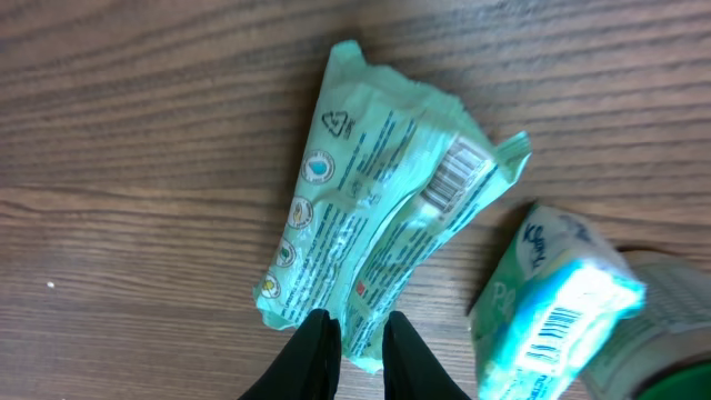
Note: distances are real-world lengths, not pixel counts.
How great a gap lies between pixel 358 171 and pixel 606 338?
10.6 centimetres

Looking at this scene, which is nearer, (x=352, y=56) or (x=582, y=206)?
(x=352, y=56)

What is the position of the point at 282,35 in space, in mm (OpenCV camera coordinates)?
(-29, -65, 141)

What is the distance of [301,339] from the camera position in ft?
0.247

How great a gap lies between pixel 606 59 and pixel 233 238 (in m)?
0.178

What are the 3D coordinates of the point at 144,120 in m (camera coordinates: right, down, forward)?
(-0.095, -0.036, 0.162)

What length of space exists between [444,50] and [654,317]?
0.122 m

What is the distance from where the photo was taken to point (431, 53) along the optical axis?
139 mm

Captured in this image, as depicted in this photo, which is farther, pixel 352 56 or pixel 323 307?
pixel 323 307

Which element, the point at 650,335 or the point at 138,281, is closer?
the point at 650,335

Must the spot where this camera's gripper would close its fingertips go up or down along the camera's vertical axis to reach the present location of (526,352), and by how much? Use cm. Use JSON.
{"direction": "down", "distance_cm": 2.1}

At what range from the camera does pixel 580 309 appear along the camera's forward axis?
12.0 centimetres

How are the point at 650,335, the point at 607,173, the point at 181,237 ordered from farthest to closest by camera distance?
the point at 181,237, the point at 607,173, the point at 650,335

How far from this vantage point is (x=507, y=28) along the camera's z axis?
0.132 metres

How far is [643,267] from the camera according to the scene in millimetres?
151

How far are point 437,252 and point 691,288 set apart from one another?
96 millimetres

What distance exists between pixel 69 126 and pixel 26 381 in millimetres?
200

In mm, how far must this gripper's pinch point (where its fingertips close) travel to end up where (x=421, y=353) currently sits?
30

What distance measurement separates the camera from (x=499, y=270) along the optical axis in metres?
0.166

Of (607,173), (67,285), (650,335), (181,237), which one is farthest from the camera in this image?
(67,285)

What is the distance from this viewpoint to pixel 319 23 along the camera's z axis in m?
0.138

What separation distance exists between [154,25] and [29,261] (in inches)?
6.22

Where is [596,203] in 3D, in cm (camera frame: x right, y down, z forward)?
(10.4, 0.1, 15.6)

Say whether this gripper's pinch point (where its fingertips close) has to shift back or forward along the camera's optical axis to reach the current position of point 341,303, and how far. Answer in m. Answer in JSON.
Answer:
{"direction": "forward", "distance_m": 0.053}

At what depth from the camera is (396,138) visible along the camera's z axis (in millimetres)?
125

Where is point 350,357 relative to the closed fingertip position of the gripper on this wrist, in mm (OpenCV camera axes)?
(-2, 33, 57)

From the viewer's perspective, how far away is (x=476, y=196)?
129mm
